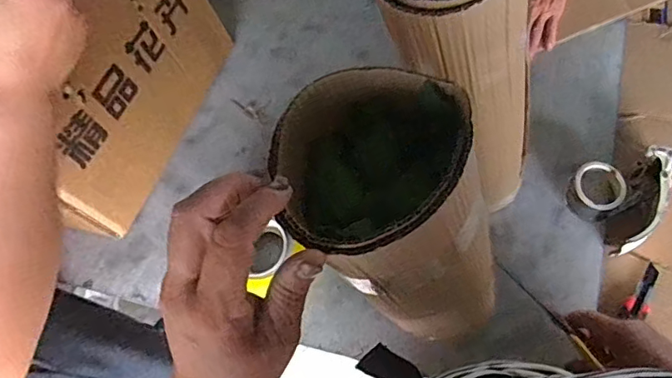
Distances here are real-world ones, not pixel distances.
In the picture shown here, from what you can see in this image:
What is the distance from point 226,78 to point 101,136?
25.4 cm

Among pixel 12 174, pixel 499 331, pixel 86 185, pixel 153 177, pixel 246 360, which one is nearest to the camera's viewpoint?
pixel 246 360

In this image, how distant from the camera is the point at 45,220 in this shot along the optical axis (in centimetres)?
48.4

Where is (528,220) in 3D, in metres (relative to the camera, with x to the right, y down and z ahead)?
(0.273, 0.045, 0.680)

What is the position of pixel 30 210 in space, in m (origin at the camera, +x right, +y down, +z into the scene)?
(-0.242, 0.016, 0.471)

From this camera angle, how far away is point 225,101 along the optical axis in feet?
3.010

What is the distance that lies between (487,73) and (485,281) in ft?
0.774

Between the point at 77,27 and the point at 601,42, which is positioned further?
the point at 601,42

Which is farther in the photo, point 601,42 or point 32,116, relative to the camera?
point 601,42

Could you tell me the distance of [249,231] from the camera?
0.277m

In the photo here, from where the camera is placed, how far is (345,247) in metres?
0.284

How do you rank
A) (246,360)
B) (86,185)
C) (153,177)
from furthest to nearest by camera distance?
1. (153,177)
2. (86,185)
3. (246,360)

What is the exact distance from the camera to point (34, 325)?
48.2cm

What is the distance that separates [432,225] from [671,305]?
0.346 metres

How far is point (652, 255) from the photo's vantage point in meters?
0.612

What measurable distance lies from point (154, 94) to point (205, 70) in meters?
0.117

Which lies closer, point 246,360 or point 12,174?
point 246,360

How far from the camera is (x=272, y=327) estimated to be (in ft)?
0.958

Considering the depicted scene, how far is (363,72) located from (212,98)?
63.7 cm

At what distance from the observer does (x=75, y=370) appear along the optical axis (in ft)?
2.435

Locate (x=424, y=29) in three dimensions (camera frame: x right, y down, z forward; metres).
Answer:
(0.066, -0.117, 0.360)

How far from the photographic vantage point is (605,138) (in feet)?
2.329

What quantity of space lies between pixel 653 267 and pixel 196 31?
76.8cm
